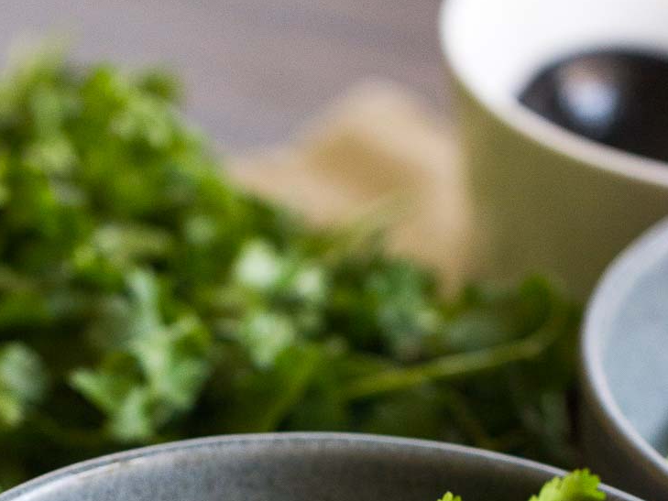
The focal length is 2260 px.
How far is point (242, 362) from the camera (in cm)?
48.3
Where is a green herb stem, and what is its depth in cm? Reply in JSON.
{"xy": [455, 363], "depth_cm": 49.5}
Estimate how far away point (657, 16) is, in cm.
57.2
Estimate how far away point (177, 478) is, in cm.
39.4
